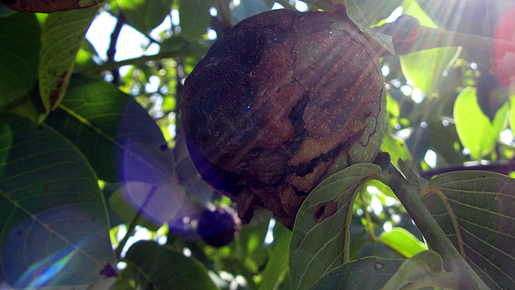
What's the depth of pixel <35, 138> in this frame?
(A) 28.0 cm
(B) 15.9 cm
B
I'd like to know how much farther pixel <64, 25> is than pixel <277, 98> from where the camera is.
2.0 cm
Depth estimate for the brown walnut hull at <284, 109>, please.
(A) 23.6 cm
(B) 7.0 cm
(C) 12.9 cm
C
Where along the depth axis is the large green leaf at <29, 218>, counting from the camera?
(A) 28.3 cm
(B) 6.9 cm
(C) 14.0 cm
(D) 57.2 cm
C
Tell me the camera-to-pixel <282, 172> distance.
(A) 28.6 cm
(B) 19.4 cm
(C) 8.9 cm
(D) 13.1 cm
D
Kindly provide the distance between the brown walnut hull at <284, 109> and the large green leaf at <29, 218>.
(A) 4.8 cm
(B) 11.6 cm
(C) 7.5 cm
C
